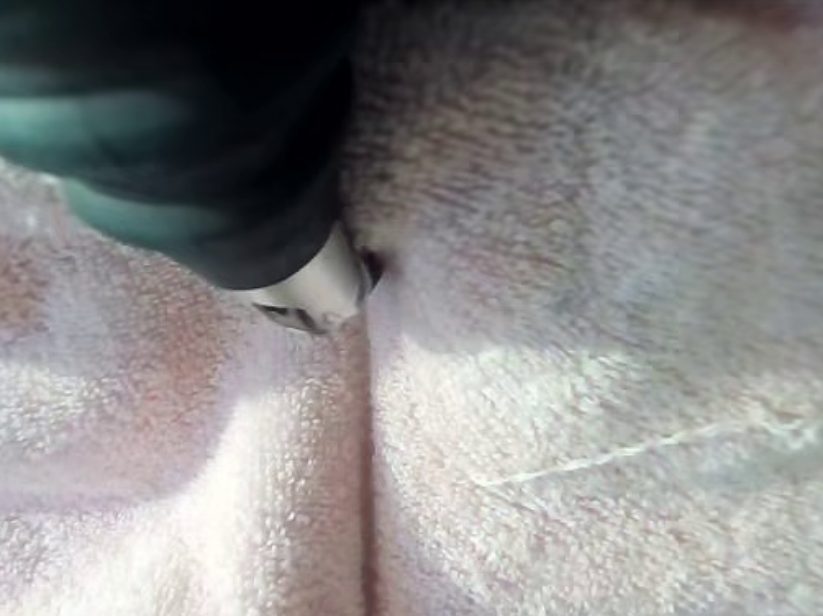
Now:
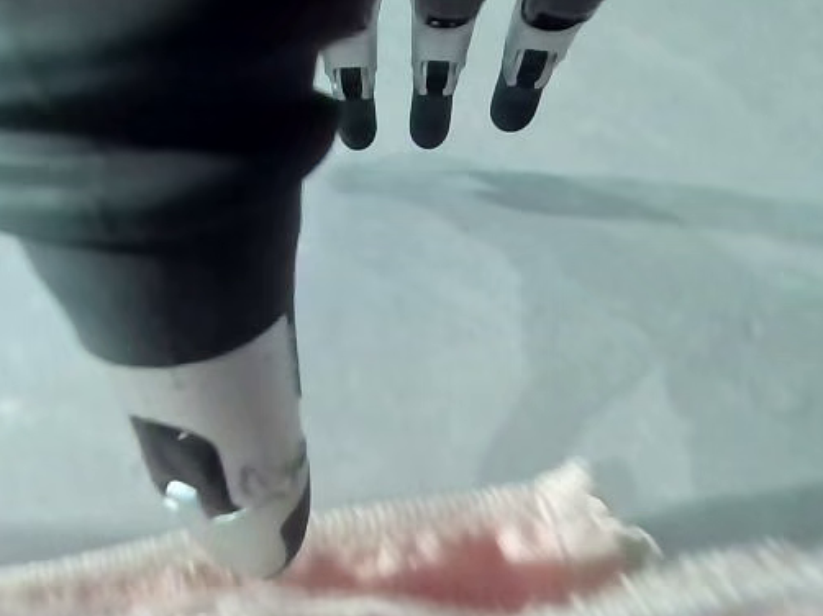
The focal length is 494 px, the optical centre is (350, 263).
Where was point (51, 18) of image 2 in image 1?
moved
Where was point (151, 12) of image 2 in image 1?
on the gripper
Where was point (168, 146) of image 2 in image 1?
on the gripper
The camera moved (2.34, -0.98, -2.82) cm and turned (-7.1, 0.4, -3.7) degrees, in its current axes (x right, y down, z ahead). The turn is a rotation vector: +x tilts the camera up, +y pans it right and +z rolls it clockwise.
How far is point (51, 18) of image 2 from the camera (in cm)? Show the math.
In image 1: it moved, so can't triangulate
Depth ≈ 4.2 cm
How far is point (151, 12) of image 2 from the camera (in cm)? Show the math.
In image 1: it moves with the camera, so can't triangulate
Depth ≈ 4.1 cm
